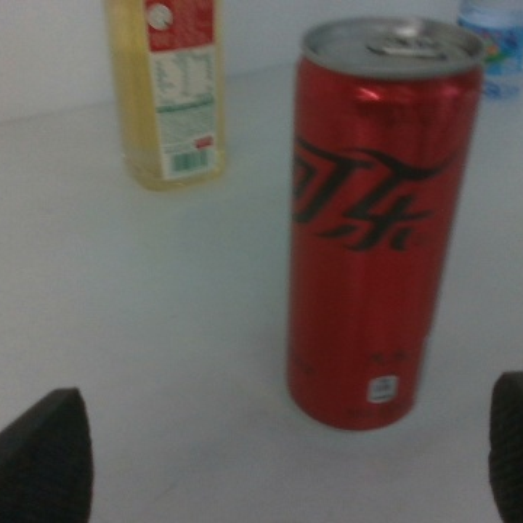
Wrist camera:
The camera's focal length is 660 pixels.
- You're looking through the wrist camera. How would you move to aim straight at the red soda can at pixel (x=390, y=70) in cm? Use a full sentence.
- To aim the arm at the red soda can, jog it 2.8 cm to the right and 5.6 cm up.
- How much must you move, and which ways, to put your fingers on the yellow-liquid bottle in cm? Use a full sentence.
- Measured from the fingertips in the gripper frame, the yellow-liquid bottle lies 6.5 cm to the left, 4.8 cm up and 29.8 cm forward.
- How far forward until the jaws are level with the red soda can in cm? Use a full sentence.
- The axial distance from the jaws to the red soda can is 8.3 cm.
